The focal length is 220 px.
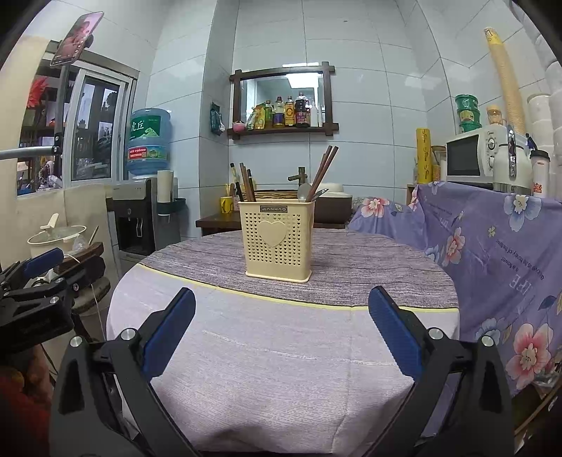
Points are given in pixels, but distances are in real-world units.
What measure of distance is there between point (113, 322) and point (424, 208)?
134.1 centimetres

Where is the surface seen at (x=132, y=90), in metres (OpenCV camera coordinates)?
(-1.011, -0.925, 0.977)

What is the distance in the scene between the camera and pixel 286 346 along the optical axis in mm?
235

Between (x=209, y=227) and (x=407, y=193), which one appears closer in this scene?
(x=209, y=227)

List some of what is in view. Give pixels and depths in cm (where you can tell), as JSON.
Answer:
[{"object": "metal spoon", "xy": [304, 192], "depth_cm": 43.2}, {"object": "microwave", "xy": [485, 156]}, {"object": "purple floral cloth", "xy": [492, 253]}]

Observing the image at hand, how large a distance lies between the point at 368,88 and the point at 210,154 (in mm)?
1196

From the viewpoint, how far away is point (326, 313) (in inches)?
11.99

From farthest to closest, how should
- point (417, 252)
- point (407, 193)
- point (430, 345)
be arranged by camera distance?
point (407, 193) > point (417, 252) > point (430, 345)

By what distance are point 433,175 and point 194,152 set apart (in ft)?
4.743

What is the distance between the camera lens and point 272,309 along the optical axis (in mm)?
321

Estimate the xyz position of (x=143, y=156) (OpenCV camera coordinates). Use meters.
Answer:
(-0.748, -0.380, 0.953)

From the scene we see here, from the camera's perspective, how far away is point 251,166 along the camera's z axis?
1.496 metres

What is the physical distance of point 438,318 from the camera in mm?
243

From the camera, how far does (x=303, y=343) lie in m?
0.238

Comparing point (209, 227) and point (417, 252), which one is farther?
point (209, 227)

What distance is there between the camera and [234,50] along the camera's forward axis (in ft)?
4.339

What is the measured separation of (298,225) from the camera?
387 mm

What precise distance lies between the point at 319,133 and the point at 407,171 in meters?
0.672
